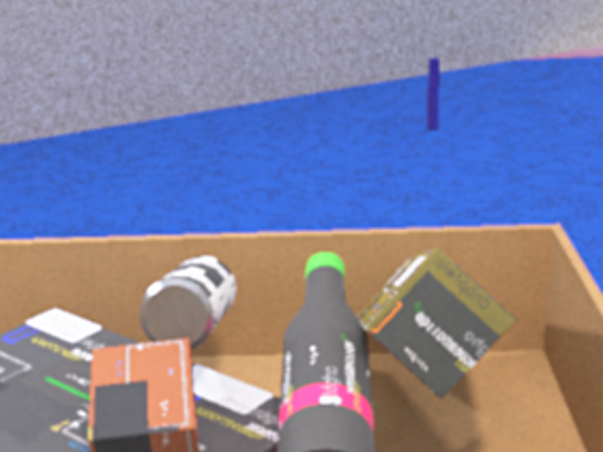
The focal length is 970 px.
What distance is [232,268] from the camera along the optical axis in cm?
85.5

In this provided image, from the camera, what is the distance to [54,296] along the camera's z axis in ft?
2.85

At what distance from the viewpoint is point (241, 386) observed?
71.1 centimetres

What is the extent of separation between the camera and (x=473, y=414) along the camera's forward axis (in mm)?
779

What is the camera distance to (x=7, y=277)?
0.86 meters
